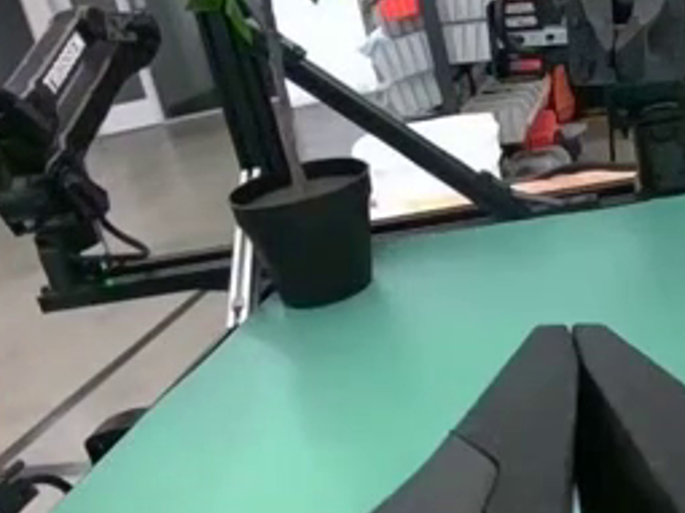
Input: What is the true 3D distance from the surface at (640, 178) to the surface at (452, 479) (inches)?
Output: about 28.5 in
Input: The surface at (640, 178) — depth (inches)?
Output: about 29.0 in
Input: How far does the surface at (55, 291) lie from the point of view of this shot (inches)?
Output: about 37.0 in
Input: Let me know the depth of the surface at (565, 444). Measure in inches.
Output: about 2.8 in
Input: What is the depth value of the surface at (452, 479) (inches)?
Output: about 2.6 in
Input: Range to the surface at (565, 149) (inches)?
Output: about 127.6 in
